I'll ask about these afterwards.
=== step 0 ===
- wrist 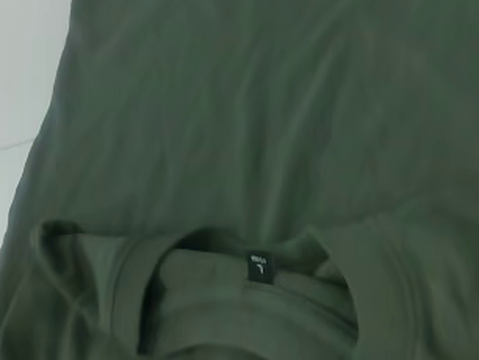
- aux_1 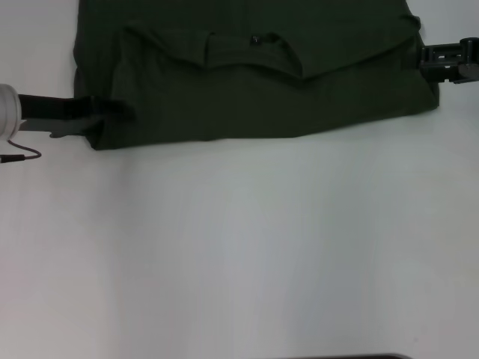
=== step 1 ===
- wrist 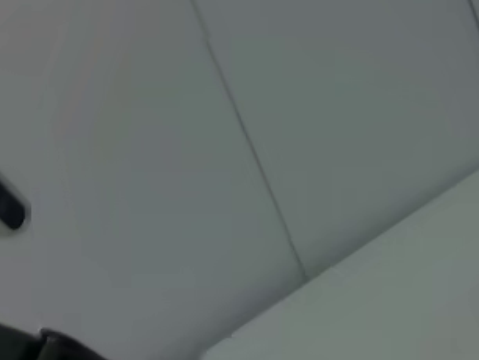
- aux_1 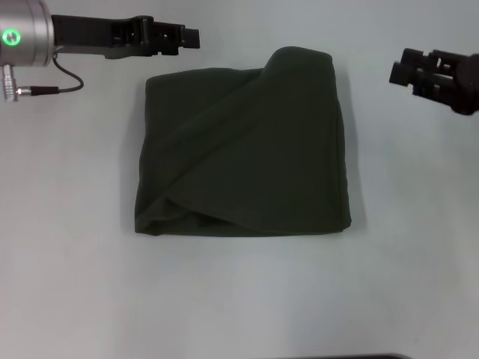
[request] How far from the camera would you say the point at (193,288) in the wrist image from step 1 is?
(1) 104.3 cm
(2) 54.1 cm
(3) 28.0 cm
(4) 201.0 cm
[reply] 1
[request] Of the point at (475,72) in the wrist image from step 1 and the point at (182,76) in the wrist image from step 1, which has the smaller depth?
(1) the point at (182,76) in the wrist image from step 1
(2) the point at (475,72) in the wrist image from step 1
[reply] 1
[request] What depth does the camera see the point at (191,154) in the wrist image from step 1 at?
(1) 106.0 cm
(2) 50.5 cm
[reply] 1
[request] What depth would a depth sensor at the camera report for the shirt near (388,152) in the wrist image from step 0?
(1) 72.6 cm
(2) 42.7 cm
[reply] 2
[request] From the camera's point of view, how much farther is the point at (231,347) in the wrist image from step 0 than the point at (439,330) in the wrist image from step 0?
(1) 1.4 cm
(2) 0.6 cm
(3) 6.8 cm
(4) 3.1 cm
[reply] 3
